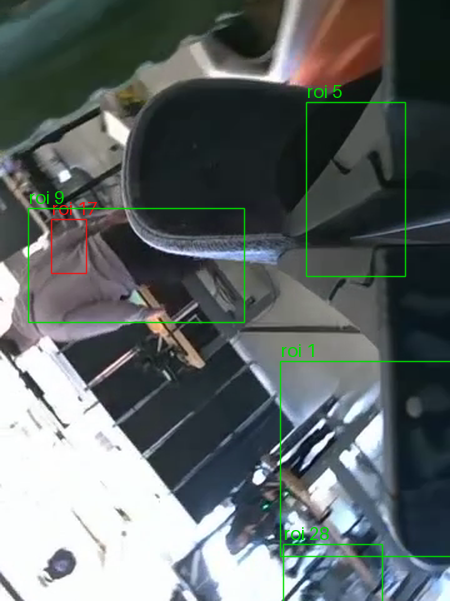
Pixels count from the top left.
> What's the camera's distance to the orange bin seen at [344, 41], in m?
0.23
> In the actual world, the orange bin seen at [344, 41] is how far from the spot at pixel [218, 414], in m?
3.92
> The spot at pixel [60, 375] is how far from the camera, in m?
3.50
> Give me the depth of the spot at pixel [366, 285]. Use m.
0.06
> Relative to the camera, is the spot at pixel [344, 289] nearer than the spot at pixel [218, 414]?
Yes.
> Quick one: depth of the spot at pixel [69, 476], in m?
3.54
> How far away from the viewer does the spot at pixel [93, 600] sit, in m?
3.57
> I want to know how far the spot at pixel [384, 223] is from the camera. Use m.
0.08
